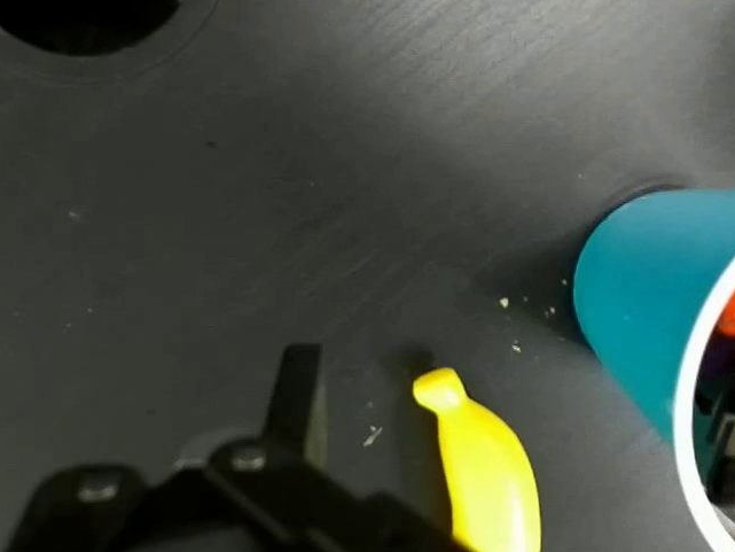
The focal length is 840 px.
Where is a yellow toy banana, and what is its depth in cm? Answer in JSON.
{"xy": [487, 464], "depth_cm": 27.2}
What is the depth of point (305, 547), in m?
0.093
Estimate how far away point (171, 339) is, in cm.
27.1
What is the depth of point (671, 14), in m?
0.267
